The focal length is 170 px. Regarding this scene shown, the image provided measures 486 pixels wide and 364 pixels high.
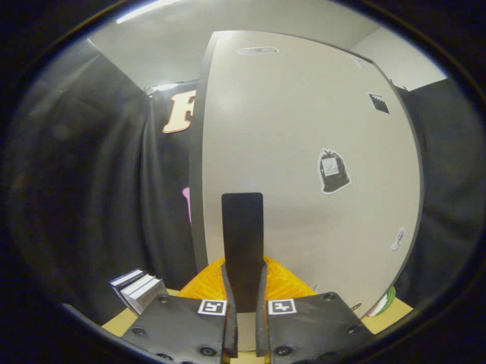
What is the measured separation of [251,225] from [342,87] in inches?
8.52

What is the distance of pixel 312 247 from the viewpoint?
139 millimetres

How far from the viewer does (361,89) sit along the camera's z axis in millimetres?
150

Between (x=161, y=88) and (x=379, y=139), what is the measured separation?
44.24 inches

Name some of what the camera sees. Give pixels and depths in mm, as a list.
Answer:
- tall white shoe cabinet (285, 152): 145 mm
- flat black strip (242, 228): 110 mm

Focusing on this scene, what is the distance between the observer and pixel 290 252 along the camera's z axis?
0.139m

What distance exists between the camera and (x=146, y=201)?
69.7cm

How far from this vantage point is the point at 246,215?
11.1cm

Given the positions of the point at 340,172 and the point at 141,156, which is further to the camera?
the point at 141,156

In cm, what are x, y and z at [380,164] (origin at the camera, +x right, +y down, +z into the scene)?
(16.0, -2.6, 14.3)

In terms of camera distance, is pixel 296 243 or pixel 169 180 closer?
pixel 296 243

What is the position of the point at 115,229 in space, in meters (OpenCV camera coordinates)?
(-0.542, 0.220, 0.522)

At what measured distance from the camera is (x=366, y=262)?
0.446 feet

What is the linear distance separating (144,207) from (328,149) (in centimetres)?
80.7

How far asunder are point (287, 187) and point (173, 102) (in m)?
0.928

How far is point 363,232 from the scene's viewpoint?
0.139m

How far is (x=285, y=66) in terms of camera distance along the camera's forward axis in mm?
153
